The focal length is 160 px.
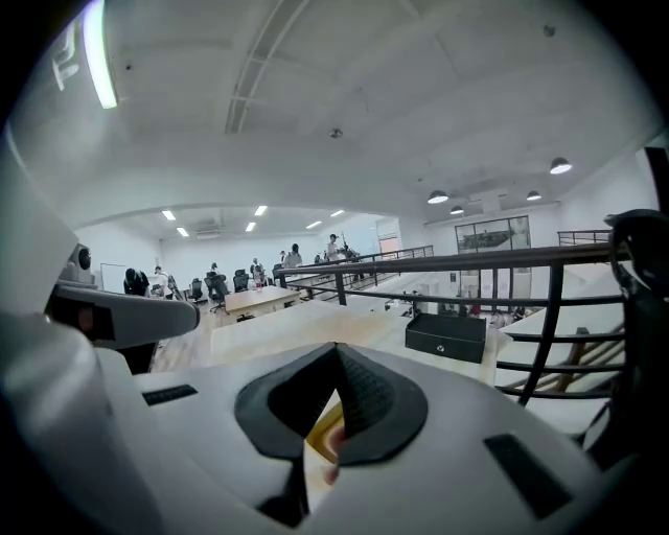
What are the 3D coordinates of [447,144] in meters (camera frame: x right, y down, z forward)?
(2.708, -2.977, 2.824)

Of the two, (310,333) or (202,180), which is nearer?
(310,333)

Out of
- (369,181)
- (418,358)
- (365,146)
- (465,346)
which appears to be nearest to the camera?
(465,346)

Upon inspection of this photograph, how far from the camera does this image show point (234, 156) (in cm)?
199.9

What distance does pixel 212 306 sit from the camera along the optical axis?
15.530 ft

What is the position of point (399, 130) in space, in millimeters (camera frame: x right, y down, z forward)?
(1309, -2859, 2581)

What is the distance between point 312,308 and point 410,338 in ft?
2.484

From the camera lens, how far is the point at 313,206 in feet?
9.938

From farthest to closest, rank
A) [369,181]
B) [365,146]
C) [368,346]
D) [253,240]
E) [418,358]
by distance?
[253,240] > [369,181] > [365,146] > [368,346] > [418,358]

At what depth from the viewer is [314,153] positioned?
2.864m

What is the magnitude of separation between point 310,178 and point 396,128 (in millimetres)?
2104

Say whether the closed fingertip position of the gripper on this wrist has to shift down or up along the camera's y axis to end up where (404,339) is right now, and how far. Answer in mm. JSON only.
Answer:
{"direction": "down", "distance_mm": 224}

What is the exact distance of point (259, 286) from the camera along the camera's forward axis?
7.763 ft

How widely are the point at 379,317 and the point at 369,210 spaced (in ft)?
12.266

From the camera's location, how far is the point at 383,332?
618mm

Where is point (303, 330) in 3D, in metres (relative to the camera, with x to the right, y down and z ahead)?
(-0.169, 0.324, 0.745)

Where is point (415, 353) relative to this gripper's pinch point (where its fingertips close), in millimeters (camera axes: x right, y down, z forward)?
(257, 230, 332)

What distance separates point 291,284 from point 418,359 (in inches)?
84.18

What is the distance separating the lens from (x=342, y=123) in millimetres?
2409

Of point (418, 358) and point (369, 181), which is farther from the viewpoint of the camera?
point (369, 181)

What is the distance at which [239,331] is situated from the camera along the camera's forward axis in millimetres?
782

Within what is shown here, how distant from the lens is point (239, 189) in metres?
2.104

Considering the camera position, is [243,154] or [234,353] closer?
[234,353]

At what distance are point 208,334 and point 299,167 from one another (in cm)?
372.8

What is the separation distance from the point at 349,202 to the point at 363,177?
939mm

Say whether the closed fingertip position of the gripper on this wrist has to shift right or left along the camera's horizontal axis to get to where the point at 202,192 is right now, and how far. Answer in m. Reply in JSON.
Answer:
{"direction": "left", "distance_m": 1.952}

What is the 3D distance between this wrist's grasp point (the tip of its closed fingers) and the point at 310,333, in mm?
663
